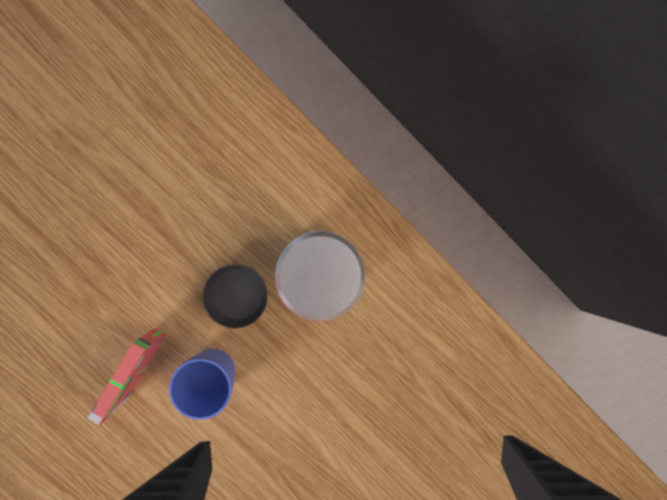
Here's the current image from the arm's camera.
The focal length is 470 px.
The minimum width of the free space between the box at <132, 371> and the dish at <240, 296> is 2.1 inches.
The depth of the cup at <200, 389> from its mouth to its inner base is 2.2 inches.
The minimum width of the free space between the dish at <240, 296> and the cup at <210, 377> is 1.1 inches.
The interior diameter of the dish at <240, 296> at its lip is 2.5 inches.
